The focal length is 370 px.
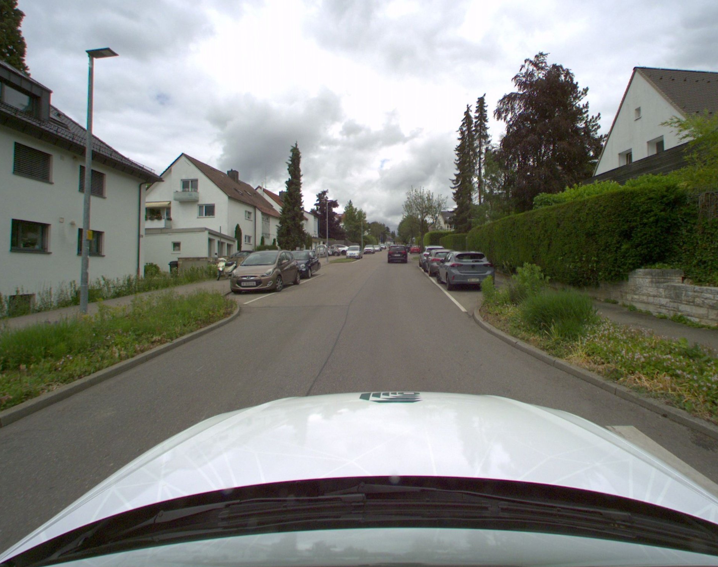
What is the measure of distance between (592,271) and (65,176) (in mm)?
20095

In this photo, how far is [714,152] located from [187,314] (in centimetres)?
1057

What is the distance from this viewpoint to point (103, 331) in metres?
6.15

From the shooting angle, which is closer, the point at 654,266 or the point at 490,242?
the point at 654,266

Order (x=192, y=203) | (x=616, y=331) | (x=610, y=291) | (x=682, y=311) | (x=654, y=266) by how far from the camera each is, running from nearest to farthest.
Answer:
1. (x=616, y=331)
2. (x=682, y=311)
3. (x=654, y=266)
4. (x=610, y=291)
5. (x=192, y=203)

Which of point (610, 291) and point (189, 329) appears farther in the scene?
point (610, 291)

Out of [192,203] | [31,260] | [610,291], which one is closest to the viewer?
[610,291]

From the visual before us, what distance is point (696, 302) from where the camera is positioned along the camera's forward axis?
6560mm

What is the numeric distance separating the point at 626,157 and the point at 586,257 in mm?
15539

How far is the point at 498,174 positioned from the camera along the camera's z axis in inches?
1333

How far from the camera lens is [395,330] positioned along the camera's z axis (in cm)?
713

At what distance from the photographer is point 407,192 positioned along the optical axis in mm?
39455

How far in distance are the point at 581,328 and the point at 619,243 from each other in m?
4.18

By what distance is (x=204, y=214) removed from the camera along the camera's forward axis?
38.7 meters

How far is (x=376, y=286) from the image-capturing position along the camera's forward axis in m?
14.6

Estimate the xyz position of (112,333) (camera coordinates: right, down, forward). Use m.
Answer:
(-3.84, 0.76, 6.16)

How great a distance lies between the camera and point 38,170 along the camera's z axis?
15.3 metres

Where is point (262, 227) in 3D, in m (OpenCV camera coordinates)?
(-11.27, -6.58, 43.96)

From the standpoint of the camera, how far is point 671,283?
722 centimetres

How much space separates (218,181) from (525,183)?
30155mm

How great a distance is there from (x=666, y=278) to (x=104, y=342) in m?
10.5

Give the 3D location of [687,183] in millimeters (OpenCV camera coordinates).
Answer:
(7257, -2171, 7452)

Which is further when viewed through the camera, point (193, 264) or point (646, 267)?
point (193, 264)
